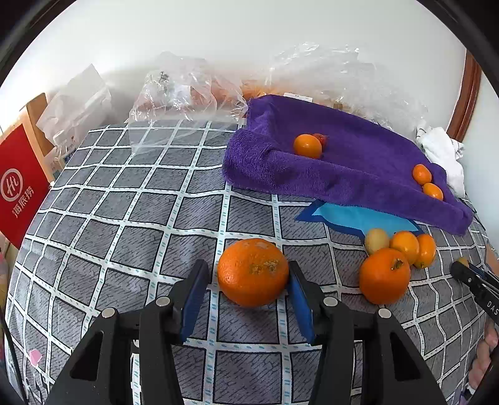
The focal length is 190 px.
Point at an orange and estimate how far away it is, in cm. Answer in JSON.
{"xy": [253, 272], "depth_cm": 9.6}
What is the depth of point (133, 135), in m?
0.210
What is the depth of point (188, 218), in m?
0.145
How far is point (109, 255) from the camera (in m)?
0.115
